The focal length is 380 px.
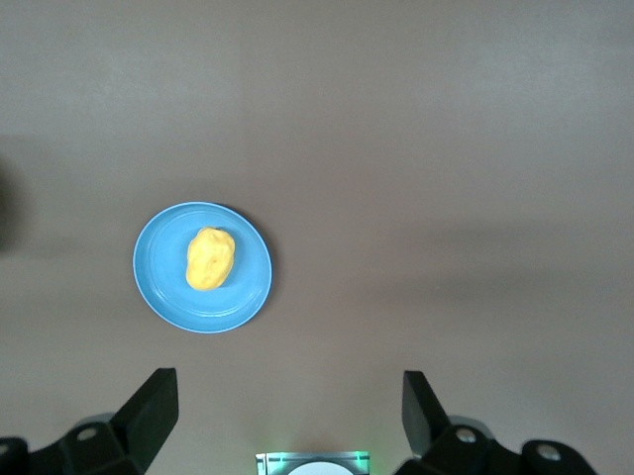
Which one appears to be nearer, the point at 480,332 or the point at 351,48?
the point at 351,48

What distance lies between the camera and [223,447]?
0.640 meters

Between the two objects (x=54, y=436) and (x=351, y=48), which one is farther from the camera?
(x=54, y=436)

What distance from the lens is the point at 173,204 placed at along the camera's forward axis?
546 mm

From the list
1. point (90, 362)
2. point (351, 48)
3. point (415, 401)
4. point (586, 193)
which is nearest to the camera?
point (415, 401)

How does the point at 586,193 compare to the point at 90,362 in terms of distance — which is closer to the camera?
the point at 586,193

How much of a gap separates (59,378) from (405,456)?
0.581 meters

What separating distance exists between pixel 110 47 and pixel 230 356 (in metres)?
0.467

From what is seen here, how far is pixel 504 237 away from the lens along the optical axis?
0.555 metres

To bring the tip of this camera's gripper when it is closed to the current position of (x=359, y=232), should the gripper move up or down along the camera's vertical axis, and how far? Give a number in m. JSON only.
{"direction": "up", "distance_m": 0.070}

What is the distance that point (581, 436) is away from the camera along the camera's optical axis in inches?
24.77

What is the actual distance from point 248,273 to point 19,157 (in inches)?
14.06

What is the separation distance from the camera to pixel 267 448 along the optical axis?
639 millimetres

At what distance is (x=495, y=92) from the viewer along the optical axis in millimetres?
509

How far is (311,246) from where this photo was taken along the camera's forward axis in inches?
22.02

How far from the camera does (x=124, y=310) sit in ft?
1.917

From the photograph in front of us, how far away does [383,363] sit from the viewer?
0.602 metres

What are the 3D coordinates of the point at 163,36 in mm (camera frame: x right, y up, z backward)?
(-202, 264, -493)

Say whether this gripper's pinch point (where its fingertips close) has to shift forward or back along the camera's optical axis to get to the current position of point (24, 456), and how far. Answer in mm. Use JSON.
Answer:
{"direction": "back", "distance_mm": 62}

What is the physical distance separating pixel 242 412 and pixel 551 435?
0.513m

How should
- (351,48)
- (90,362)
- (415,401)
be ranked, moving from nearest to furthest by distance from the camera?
(415,401) → (351,48) → (90,362)

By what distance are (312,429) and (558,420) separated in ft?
1.324

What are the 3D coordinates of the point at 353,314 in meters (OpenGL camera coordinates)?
(0.051, -0.114, -0.584)

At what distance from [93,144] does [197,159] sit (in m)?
0.145

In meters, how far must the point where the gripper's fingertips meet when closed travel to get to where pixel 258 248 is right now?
0.394

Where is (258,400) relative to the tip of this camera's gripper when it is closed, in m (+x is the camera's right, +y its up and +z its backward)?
(-0.089, -0.202, -0.455)

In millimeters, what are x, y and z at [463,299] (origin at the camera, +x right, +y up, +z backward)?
(217, -91, -578)
